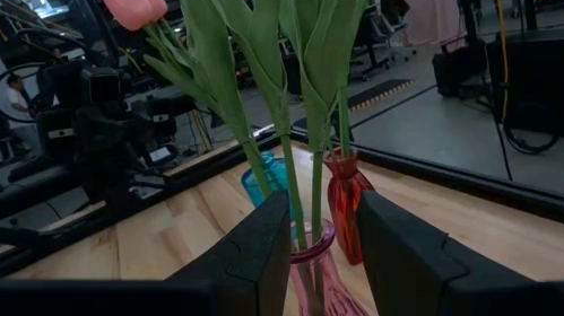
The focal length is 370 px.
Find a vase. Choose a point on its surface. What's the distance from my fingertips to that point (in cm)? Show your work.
Where the fingertips would meet: at (328, 204), depth ≈ 10.9 cm
Vase: at (348, 182), depth ≈ 35.6 cm
Ahead = object depth − fingertip depth = 35.6 − 10.9 = 24.7 cm
Right of the fingertips ≈ 4.4 cm
Down from the fingertips ≈ 2.1 cm
Straight-line distance = √(ahead² + right² + down²) = √(24.7² + 4.4² + 2.1²) = 25.2 cm
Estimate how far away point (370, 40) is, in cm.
497.0
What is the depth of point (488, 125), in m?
2.408
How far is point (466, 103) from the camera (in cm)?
290.5
